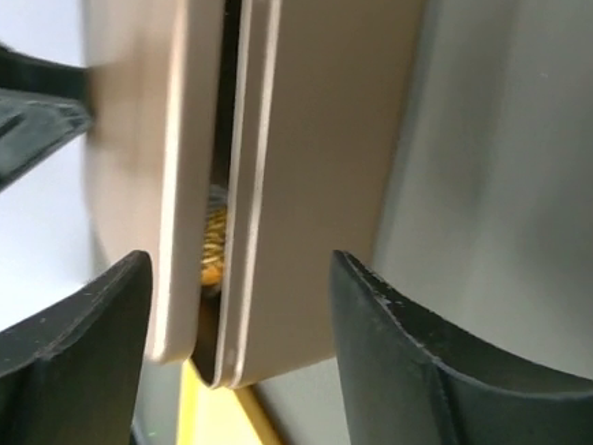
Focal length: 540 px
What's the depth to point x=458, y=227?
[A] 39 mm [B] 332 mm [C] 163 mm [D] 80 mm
C
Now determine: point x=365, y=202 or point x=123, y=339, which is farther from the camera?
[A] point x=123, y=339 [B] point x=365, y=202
B
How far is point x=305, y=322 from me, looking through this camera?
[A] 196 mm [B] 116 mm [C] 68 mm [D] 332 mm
A
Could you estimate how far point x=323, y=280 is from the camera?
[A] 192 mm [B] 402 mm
A
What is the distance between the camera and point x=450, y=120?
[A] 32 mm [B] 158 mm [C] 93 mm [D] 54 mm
B
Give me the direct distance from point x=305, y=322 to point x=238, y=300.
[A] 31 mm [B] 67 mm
A
